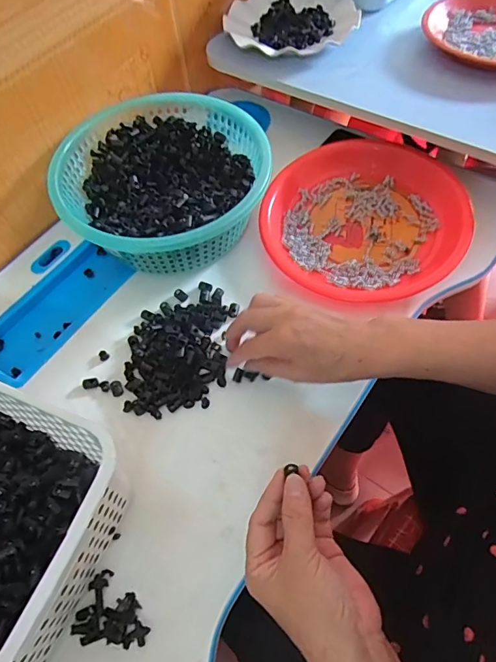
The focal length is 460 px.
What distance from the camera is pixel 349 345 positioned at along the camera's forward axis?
387 mm

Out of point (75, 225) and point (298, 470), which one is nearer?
point (298, 470)

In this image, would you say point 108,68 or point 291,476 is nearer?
point 291,476

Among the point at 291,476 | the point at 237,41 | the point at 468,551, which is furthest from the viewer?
the point at 237,41

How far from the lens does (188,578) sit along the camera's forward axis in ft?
1.239

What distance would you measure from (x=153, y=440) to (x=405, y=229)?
1.197ft

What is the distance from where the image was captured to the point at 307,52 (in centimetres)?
61.9

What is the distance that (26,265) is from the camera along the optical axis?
22.63 inches

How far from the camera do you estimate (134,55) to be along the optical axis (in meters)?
0.599

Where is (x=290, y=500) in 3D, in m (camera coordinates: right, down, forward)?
(0.030, 0.120, 0.319)

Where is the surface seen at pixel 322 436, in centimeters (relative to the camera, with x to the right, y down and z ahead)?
(6.9, 9.7, 42.1)

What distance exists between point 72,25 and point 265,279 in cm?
35.7

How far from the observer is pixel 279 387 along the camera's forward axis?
17.57 inches

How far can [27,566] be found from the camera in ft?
1.108

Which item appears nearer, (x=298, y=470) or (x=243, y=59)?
(x=298, y=470)

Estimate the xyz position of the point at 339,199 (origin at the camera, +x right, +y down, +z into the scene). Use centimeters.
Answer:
(11.2, -16.1, 56.6)

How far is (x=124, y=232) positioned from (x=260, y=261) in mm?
154

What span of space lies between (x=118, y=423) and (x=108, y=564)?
126 millimetres

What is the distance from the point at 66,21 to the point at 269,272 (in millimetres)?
355

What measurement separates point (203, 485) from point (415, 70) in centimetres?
57.5

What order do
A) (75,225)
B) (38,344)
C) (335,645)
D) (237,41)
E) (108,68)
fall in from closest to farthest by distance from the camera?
(335,645), (75,225), (38,344), (108,68), (237,41)

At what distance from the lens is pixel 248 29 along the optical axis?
0.682 metres

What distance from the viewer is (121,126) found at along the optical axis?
1.888ft
